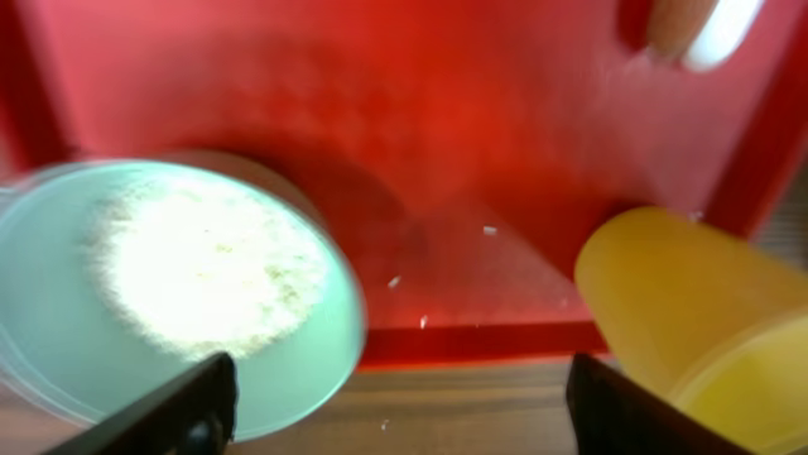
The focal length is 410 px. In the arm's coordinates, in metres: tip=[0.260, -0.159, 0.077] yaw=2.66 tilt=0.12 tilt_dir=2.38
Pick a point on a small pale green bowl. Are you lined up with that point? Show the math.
Small pale green bowl: pixel (82, 367)
Going straight down, the gripper lands at: (379, 210)
Offset right in the image ≈ -0.120 m
Offset up in the image ≈ -0.051 m
Image right, in the arm's axes = (cos(yaw), sin(yaw)) = (cos(2.66), sin(2.66)) = (-0.886, 0.463)
Image up, in the arm's axes = (-sin(yaw), cos(yaw)) = (-0.463, -0.886)
Move = offset right · image right + offset up · image up = -0.120 · (-0.886, 0.463) + (-0.051) · (-0.463, -0.886) = (0.130, -0.010) m
Target = tip + move = (0.260, -0.159) + (0.130, -0.010) = (0.390, -0.169) m
Distance to move = √(0.130² + (-0.010)²) = 0.130 m
Lined up (within 0.02 m)? 0.130 ≥ 0.02, so no
